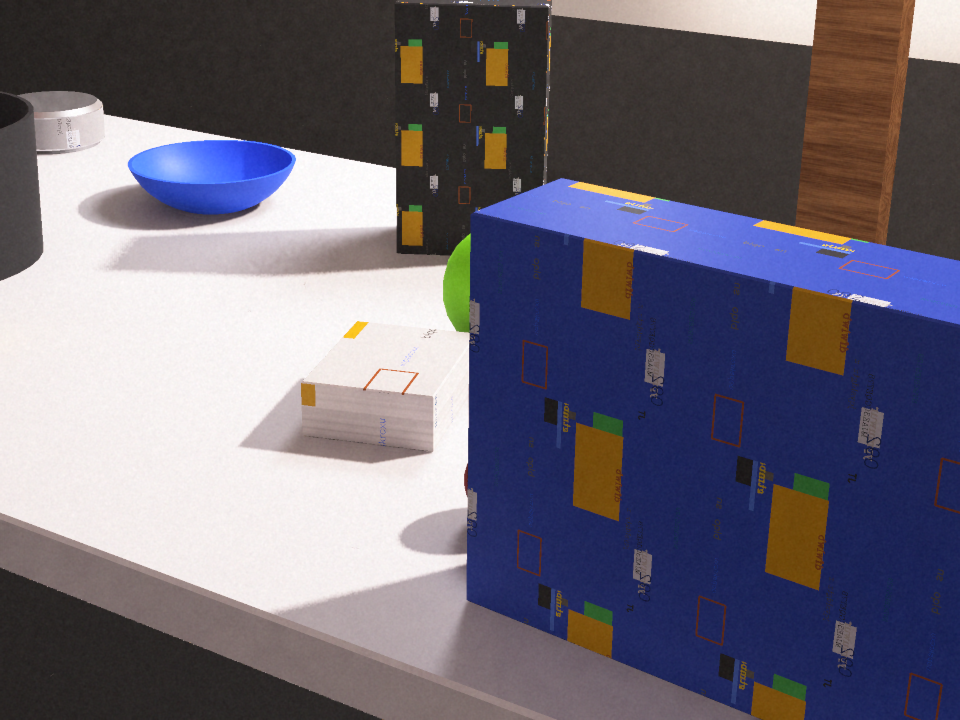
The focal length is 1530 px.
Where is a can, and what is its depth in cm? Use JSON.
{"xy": [66, 121], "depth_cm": 123.8}
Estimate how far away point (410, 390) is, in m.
0.742
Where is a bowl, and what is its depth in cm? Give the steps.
Position in the image: (212, 169)
Edge pixels: (134, 177), (287, 177)
Apparent span = 287 − 134 = 153 px
True span ≈ 10.7 cm
Depth = focal length × true span / apparent span = 1530 × 10.7 / 153 = 107.0 cm
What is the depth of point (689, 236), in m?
0.535
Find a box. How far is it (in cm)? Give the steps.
Position in the image: (467, 113)
Edge pixels: (396, 128), (547, 128)
Apparent span = 547 − 396 = 151 px
True span ≈ 9.8 cm
Depth = focal length × true span / apparent span = 1530 × 9.8 / 151 = 99.3 cm
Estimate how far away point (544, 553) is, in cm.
58.8
